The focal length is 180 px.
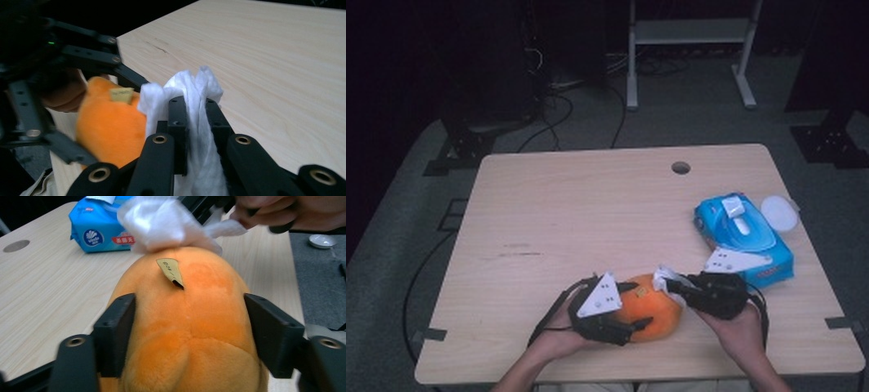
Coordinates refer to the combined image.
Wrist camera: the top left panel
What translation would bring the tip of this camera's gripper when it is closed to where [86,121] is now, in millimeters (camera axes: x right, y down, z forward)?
(-69, 10, 11)

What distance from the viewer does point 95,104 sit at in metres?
0.112

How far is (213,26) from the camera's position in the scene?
17.32 inches

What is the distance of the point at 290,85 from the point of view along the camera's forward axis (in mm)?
251

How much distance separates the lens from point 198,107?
9.2 cm

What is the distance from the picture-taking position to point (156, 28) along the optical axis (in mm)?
504

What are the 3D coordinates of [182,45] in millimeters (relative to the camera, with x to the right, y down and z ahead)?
(22, -119, 400)

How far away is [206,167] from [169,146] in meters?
0.020

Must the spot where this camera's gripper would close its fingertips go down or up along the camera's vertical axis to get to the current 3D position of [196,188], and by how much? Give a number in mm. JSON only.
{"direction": "down", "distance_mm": 29}

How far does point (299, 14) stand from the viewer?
1.305 ft

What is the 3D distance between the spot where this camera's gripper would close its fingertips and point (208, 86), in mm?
21

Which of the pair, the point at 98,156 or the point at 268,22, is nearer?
the point at 98,156

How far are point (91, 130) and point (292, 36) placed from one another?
0.388 meters

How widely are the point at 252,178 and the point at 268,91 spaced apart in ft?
0.768

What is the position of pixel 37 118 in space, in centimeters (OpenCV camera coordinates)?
(-9.2, 1.4, 11.9)

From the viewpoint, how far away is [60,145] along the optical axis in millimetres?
117

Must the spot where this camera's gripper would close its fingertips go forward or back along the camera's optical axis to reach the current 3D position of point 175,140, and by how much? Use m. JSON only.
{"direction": "back", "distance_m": 0.039}

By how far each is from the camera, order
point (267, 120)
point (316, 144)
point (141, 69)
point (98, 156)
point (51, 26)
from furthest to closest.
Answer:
1. point (141, 69)
2. point (267, 120)
3. point (316, 144)
4. point (51, 26)
5. point (98, 156)

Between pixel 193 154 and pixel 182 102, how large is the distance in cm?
2.7

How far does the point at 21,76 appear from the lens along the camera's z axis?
0.133 m

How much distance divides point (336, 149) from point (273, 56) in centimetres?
17.7

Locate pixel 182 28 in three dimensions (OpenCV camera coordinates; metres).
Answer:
(0.026, -0.185, 0.469)

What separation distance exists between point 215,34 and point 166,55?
130 mm

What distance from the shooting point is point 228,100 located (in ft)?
0.833

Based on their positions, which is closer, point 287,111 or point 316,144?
point 316,144

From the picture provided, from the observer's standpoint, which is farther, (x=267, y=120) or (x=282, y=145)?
(x=267, y=120)

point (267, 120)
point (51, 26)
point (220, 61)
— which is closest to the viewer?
point (51, 26)
